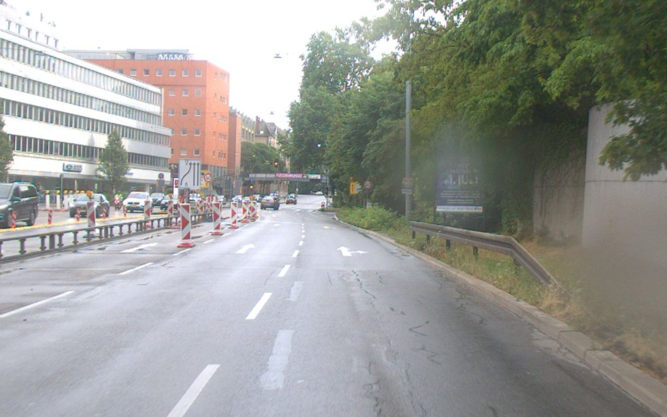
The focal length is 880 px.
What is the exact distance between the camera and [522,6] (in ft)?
34.4

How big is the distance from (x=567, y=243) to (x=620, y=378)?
45.5ft

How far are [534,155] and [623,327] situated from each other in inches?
535

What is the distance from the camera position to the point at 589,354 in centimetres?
847

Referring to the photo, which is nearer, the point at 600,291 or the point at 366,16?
the point at 600,291

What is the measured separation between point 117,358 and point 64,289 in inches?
250

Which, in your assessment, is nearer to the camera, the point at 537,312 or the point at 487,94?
the point at 537,312

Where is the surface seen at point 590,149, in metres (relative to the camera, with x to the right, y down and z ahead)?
(5.45, -1.19, 18.38)

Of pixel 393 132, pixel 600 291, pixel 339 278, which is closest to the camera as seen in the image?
pixel 600 291

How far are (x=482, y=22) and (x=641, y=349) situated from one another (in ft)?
40.2

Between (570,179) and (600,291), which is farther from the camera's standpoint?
(570,179)

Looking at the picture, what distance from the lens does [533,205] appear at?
26137 millimetres

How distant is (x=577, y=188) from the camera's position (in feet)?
68.5

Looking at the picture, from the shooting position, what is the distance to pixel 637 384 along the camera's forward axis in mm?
7043

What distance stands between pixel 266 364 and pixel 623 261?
883 cm

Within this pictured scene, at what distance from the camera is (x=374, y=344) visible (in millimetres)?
9135

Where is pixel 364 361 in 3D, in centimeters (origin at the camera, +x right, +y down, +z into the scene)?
(29, 135, 820)

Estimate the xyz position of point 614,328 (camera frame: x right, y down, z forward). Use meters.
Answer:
(2.98, 1.21, 9.21)

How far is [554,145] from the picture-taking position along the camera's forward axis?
70.3ft

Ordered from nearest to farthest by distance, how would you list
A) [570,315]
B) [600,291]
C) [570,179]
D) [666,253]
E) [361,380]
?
[361,380]
[570,315]
[600,291]
[666,253]
[570,179]

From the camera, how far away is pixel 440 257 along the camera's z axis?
22128 millimetres

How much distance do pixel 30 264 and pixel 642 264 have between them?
1259 cm

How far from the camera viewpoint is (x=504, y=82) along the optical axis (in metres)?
21.7
